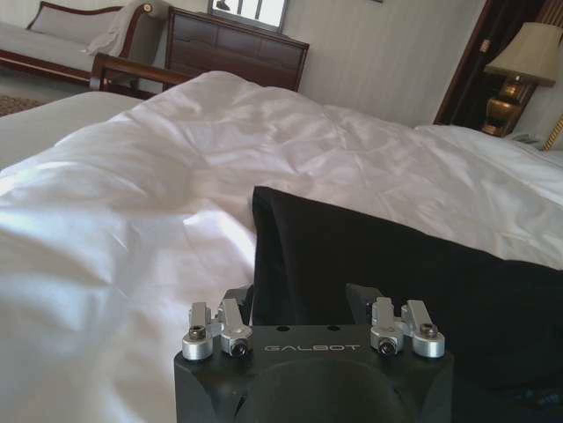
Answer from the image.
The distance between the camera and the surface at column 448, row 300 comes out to 0.36 m.
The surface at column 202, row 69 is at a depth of 2.94 m.
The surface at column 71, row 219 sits 0.28 m from the camera.
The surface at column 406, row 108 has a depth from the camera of 3.67 m.
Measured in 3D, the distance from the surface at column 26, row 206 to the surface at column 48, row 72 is 3.06 m.
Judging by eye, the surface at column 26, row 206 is 0.27 m from the camera.
